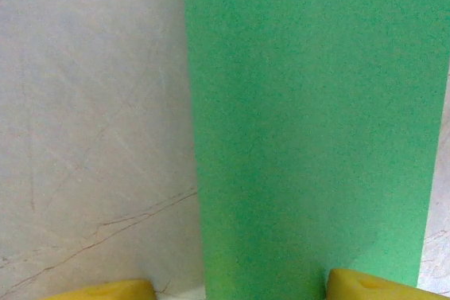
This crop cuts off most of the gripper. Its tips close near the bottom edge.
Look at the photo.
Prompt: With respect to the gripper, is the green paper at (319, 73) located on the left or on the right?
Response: right

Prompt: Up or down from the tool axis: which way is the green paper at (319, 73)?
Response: up

